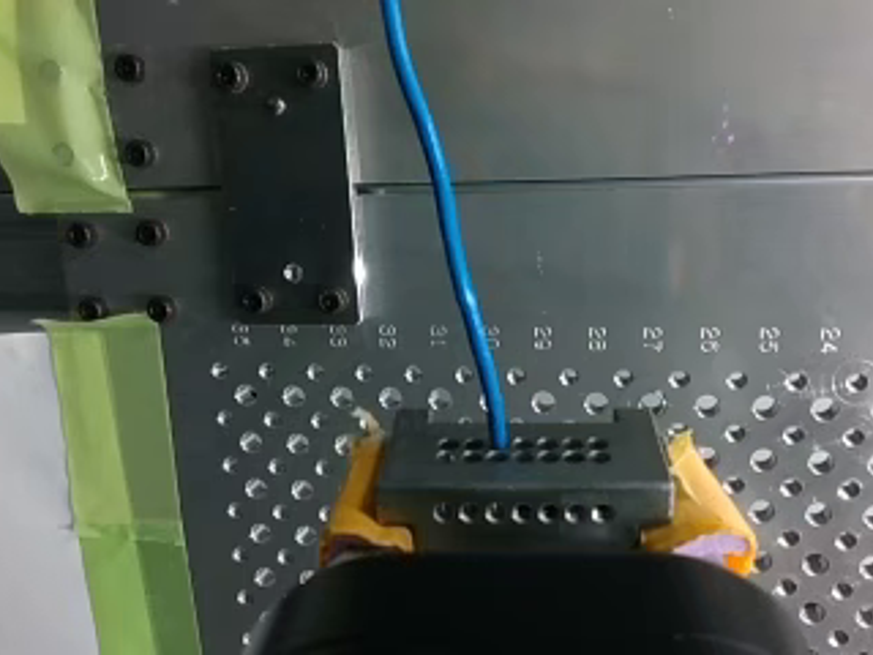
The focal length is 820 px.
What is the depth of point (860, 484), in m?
0.296
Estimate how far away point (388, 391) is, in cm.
32.0
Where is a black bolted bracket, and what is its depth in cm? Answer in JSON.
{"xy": [276, 102], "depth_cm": 29.3}
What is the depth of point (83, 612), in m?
0.369
